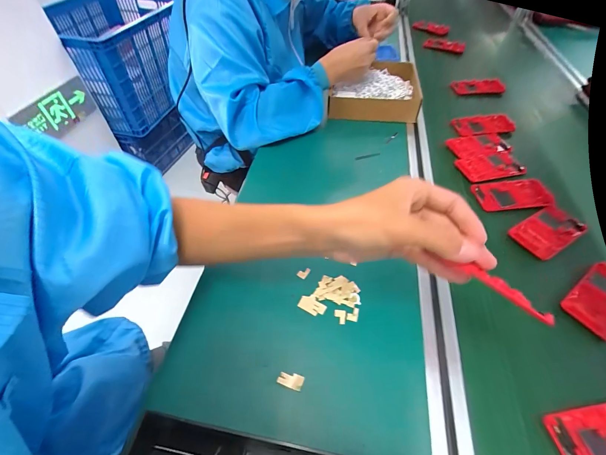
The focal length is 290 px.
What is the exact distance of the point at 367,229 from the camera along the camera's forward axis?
0.804 ft

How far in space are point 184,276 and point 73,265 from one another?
710 mm

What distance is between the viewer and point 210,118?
72.2 centimetres

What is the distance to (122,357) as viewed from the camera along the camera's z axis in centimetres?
38.7

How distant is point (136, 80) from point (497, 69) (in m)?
1.488

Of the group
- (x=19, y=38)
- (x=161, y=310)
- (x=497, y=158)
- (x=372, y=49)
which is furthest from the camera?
(x=19, y=38)

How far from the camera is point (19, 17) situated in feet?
3.340

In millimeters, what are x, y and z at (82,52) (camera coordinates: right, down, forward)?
(-836, -662, 1101)

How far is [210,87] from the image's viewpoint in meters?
0.564

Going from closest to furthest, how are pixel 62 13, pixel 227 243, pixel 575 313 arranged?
pixel 227 243
pixel 575 313
pixel 62 13

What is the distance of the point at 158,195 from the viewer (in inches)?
11.64

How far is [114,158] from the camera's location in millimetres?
314

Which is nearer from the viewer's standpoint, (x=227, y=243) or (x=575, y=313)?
(x=227, y=243)

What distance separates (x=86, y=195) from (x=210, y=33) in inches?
18.62

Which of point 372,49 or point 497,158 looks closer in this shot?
point 497,158

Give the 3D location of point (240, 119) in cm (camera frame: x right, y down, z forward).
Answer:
(-12.4, -21.5, 57.7)

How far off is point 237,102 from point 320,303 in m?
0.409

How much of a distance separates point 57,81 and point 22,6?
235 millimetres

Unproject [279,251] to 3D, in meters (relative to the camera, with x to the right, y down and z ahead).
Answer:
(-0.025, 0.025, 0.304)

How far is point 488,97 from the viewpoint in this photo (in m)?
0.754

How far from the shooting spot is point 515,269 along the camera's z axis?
0.411 meters

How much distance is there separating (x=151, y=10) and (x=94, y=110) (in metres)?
0.819

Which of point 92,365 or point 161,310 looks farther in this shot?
point 161,310
